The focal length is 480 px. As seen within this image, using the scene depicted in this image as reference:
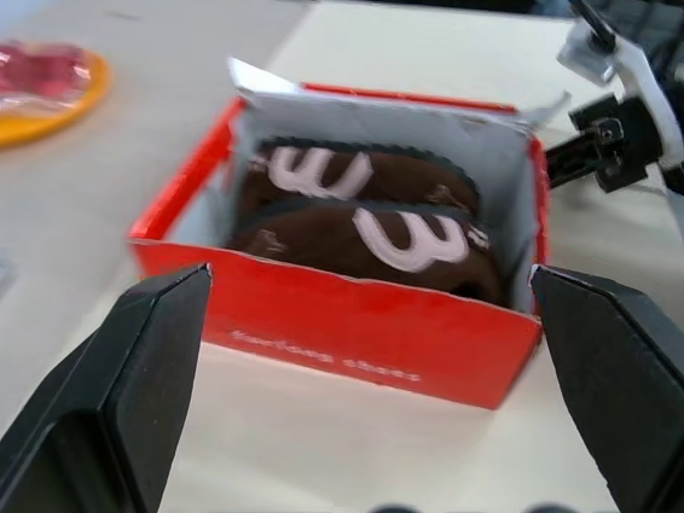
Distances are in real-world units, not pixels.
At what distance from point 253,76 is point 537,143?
0.187 metres

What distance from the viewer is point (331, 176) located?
286 millimetres

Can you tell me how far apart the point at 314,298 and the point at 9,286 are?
8.83 inches

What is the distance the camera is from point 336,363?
0.831 feet

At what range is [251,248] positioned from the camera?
0.766ft

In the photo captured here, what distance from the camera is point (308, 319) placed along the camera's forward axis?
23.0cm

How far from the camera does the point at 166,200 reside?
24.7 centimetres

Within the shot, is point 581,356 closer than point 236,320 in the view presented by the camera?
Yes

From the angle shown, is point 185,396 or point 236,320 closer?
point 185,396

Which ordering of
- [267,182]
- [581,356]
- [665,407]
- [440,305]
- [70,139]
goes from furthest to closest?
[70,139] > [267,182] > [440,305] > [581,356] > [665,407]

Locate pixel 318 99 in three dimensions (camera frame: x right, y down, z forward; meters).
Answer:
(-0.015, -0.101, 0.303)

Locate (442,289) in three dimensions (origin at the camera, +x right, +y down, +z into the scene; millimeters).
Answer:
(50, 16, 238)

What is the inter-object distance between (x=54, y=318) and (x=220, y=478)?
0.152 metres

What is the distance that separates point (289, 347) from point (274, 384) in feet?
0.088

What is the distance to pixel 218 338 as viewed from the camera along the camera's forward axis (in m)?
0.265

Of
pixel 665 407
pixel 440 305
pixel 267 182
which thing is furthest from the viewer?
pixel 267 182

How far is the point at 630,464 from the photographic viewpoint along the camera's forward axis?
0.070m

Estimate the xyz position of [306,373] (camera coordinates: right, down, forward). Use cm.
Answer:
(-2.0, 6.6, 26.6)

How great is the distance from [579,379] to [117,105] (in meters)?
0.487

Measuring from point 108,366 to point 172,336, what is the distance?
0.015m

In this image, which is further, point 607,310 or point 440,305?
point 440,305

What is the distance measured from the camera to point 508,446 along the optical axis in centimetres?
24.5

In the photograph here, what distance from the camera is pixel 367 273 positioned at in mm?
237
